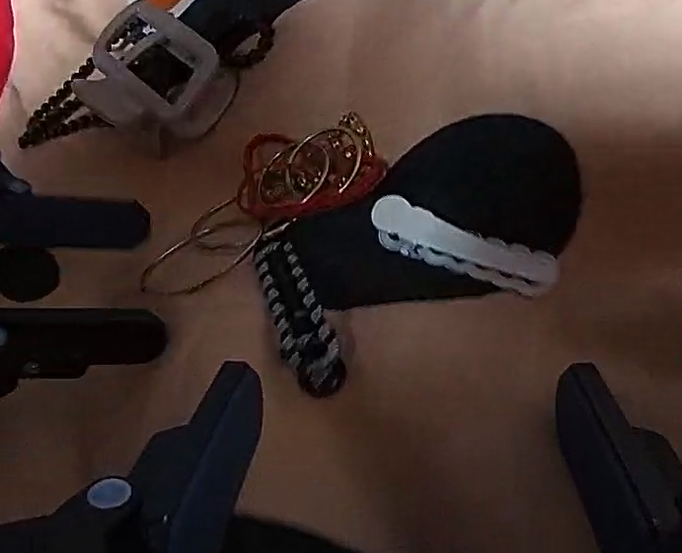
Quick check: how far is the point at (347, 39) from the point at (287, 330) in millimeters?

114 mm

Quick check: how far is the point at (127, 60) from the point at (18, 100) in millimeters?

116 mm

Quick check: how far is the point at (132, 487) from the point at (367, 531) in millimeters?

57 mm

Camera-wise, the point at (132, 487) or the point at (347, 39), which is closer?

The point at (132, 487)

